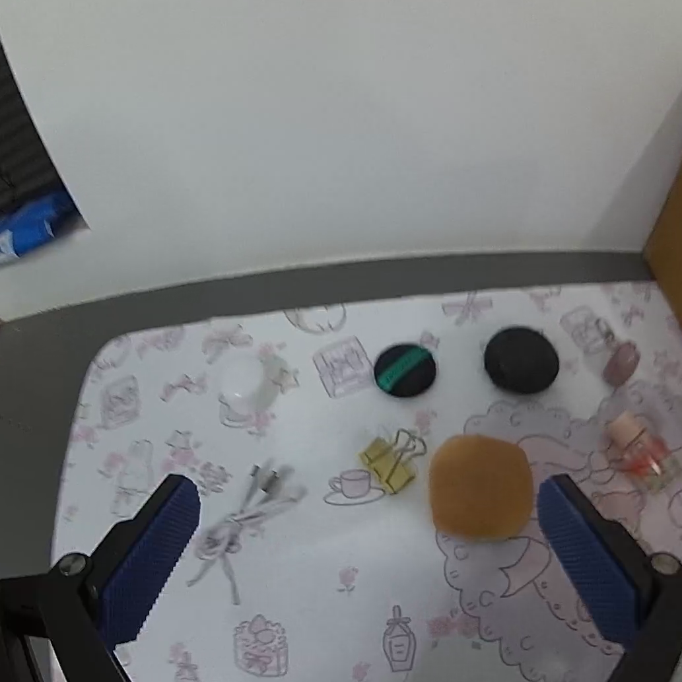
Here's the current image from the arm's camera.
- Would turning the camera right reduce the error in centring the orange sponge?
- yes
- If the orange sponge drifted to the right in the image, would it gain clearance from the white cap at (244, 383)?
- yes
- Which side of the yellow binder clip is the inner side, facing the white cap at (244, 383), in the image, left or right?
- left
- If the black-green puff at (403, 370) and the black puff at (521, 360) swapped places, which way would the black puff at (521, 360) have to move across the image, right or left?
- left
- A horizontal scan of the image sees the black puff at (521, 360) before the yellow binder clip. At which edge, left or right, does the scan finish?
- left
